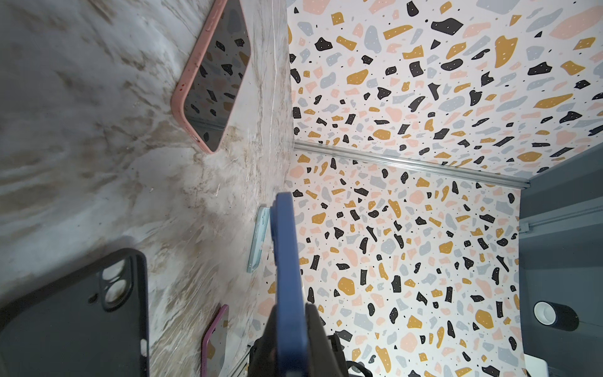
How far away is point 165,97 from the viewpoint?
0.167m

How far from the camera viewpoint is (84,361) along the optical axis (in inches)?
5.45

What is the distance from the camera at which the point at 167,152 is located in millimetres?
179

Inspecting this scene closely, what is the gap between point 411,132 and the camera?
75.0 cm

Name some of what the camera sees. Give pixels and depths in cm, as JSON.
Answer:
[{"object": "light blue case", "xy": [259, 241], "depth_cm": 51.9}, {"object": "pink case", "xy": [215, 75], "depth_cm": 21.2}, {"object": "black phone case", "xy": [75, 320], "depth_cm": 12.7}]

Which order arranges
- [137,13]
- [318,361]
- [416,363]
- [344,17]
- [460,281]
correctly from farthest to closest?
1. [460,281]
2. [416,363]
3. [344,17]
4. [137,13]
5. [318,361]

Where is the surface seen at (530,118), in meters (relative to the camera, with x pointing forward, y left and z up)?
(0.616, -0.678, 0.216)

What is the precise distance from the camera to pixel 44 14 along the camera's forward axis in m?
0.093

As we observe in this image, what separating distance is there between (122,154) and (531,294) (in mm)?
1219

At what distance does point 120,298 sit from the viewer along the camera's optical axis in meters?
0.158

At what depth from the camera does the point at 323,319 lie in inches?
29.02

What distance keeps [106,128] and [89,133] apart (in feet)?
0.034

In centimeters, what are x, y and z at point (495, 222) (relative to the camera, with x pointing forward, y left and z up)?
(84.7, -79.5, -9.1)

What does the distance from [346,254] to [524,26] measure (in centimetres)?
69.6

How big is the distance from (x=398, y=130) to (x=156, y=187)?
779 millimetres

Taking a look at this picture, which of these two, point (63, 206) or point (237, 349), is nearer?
point (63, 206)

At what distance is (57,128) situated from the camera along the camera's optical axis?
10.4cm

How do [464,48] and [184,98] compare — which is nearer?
[184,98]
